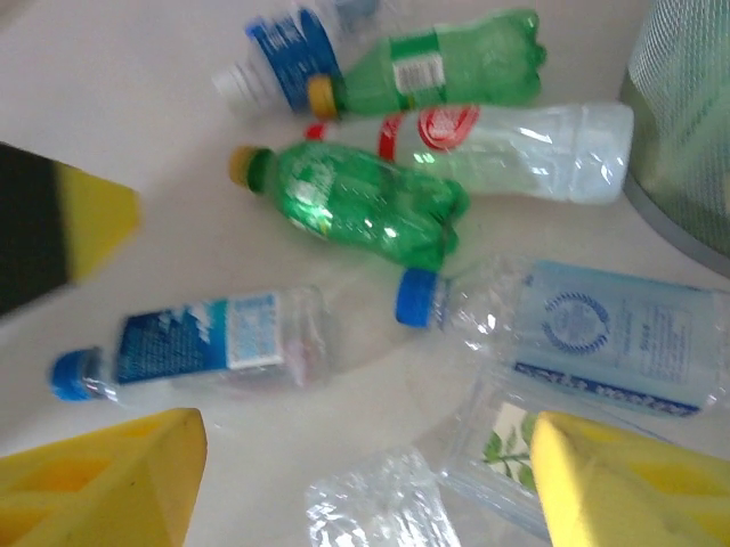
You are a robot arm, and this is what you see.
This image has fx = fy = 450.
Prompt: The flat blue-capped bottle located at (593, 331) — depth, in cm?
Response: The flat blue-capped bottle located at (593, 331) sits about 19.5 centimeters away.

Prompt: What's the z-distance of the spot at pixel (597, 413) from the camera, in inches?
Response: It's 7.6 inches away.

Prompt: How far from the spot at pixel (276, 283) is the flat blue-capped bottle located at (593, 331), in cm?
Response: 19.1 centimeters or so.

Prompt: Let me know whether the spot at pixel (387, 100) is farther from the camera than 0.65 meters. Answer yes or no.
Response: No.

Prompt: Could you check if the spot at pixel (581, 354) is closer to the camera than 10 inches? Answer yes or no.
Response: Yes.

